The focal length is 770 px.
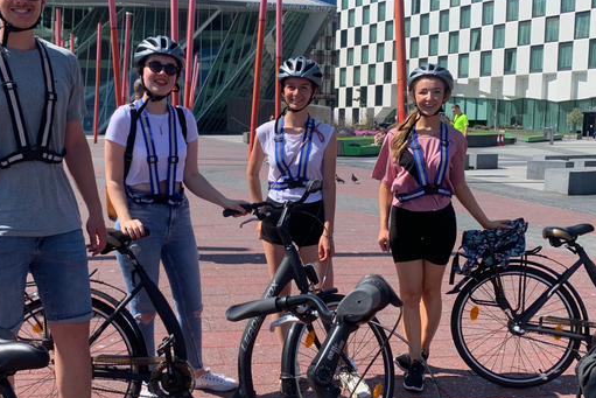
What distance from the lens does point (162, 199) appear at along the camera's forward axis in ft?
12.6

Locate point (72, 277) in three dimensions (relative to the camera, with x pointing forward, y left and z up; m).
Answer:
(3.01, 0.90, -0.31)

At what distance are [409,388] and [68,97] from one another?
2534mm

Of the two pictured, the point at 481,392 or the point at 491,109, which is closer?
the point at 481,392

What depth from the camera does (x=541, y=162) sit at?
68.1ft

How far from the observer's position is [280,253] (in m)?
4.54

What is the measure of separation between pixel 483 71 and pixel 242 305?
80.9 metres

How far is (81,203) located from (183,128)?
924 centimetres

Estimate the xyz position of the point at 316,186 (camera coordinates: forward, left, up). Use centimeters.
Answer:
(371, -9, 6)

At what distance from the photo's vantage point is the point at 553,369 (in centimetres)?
460

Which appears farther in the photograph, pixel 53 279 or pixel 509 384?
pixel 509 384

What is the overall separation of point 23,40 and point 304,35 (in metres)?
63.6

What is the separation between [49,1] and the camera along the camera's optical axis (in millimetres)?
53751

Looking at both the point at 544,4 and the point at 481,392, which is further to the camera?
the point at 544,4

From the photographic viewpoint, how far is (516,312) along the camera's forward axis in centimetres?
455

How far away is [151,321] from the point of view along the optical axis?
388 centimetres

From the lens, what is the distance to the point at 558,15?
71.8 metres

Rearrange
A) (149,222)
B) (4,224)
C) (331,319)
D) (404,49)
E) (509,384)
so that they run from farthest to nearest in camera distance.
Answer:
(404,49), (509,384), (149,222), (4,224), (331,319)

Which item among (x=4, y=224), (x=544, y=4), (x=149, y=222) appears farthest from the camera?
(x=544, y=4)

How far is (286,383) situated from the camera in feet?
11.0

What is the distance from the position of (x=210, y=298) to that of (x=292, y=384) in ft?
11.2

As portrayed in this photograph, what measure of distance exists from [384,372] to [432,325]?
959mm

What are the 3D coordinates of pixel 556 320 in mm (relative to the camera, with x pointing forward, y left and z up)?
(4430, -1456, -687)
